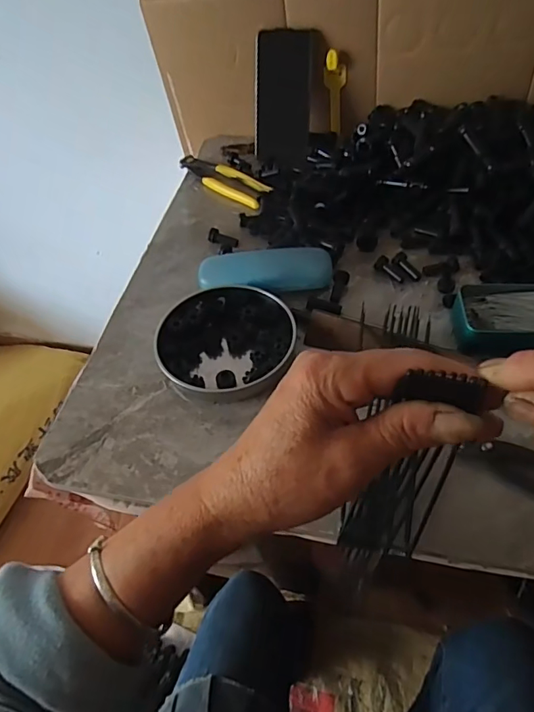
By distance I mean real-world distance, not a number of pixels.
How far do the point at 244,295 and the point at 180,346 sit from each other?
0.310 feet

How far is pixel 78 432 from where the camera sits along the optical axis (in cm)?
46.1

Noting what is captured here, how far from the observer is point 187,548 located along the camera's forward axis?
8.62 inches

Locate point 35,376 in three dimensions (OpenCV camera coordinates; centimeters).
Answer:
(-64.6, 5.6, 134.3)

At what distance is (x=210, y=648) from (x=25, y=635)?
0.41 metres

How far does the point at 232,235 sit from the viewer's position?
63.9 centimetres

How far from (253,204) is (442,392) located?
517 mm

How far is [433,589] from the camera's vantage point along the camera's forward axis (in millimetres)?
1041

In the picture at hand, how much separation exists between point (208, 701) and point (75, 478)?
0.28 metres

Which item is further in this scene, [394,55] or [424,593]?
[424,593]

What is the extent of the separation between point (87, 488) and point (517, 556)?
13.95 inches

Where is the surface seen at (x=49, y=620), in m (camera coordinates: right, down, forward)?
(-0.096, 0.117, 0.214)

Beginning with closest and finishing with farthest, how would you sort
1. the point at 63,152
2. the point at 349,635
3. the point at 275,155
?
the point at 275,155, the point at 349,635, the point at 63,152

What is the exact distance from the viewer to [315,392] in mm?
210

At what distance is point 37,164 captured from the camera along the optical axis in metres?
1.29

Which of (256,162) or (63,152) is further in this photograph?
(63,152)

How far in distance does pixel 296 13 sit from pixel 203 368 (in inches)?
20.40

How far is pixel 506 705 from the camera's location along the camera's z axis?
0.48 meters

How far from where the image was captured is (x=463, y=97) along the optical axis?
68.1 centimetres

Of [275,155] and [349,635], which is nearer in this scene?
[275,155]

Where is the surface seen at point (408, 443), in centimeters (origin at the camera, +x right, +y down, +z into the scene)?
(6.2, 3.8, 21.2)

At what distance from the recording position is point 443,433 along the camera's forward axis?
209 mm

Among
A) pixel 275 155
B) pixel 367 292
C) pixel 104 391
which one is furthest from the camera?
pixel 275 155
